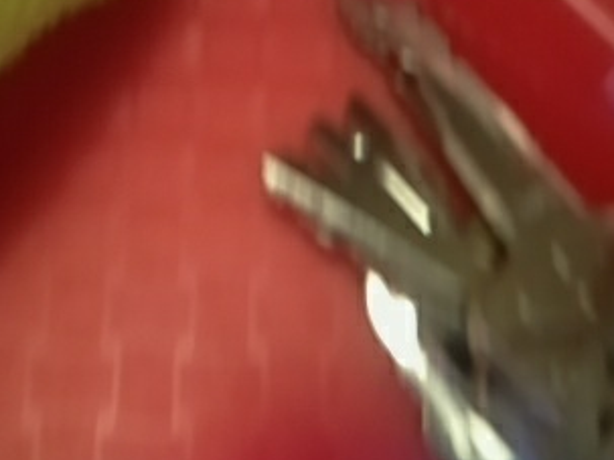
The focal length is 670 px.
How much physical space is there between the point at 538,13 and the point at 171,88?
0.146ft

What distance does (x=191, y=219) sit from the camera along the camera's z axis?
0.08m

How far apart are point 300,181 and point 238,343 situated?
20 mm

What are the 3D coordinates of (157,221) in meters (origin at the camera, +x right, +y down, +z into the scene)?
(-0.018, -0.001, 0.081)

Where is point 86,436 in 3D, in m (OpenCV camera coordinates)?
(-0.025, 0.023, 0.073)

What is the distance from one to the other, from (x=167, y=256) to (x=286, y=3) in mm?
37

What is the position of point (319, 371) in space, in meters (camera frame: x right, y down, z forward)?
(0.001, 0.016, 0.077)

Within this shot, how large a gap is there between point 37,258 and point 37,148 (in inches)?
0.54

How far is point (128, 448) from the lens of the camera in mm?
73

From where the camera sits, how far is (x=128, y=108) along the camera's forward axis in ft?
0.28

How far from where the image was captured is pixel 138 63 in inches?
3.44

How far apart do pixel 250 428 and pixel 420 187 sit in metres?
0.03

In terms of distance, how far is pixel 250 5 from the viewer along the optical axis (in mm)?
91

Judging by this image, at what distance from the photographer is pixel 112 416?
7.4 cm

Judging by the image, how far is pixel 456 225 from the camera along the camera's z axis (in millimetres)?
77

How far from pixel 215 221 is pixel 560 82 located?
44mm

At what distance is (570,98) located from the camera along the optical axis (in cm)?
8.0

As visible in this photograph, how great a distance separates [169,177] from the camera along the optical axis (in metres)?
0.08
